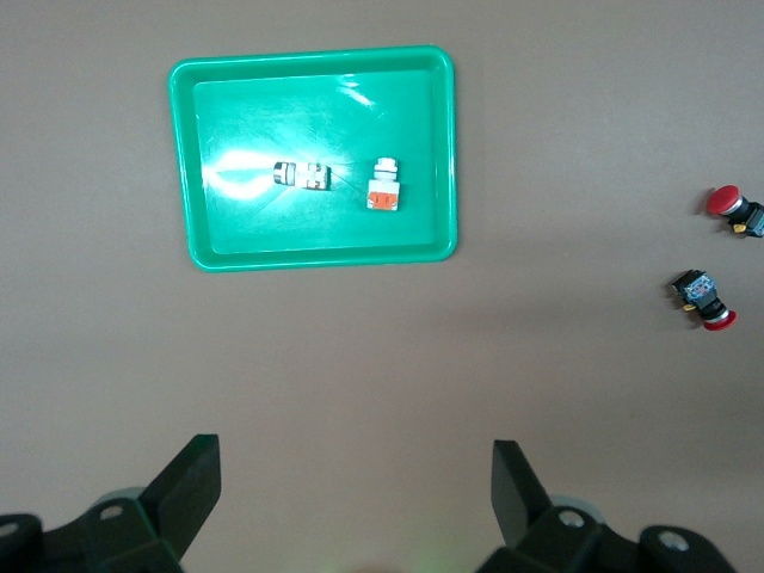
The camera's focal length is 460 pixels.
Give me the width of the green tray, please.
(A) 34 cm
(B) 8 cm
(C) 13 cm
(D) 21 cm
A
